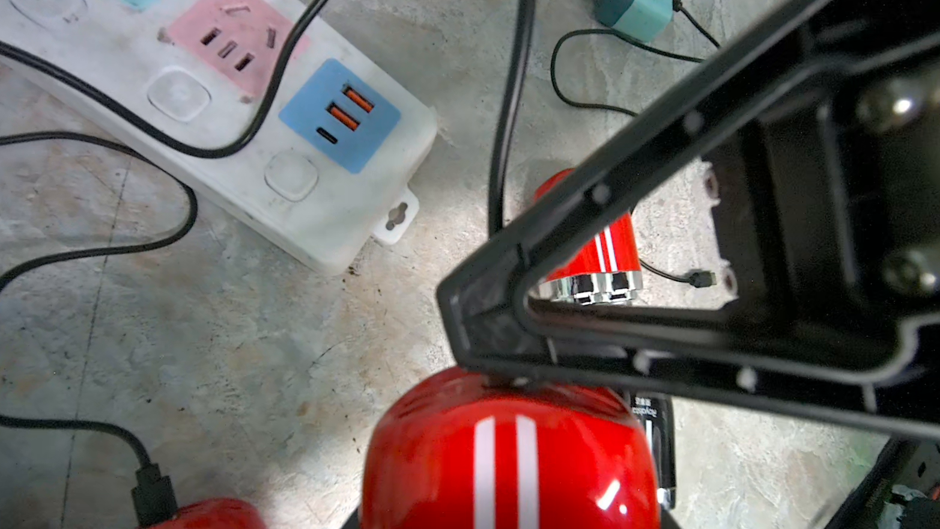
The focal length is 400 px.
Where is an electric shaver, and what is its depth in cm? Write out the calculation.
Location: (506, 498)
Edges: (361, 500), (657, 500)
Span in the image = 657 − 361 = 296 px
Real span ≈ 5.0 cm
Depth = focal length × real span ÷ span in the image = 400 × 5.0 ÷ 296 = 6.8 cm
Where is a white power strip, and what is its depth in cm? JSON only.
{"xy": [315, 211], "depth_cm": 15.1}
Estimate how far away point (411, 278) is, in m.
0.191
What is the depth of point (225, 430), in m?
0.154
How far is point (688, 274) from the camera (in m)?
0.264
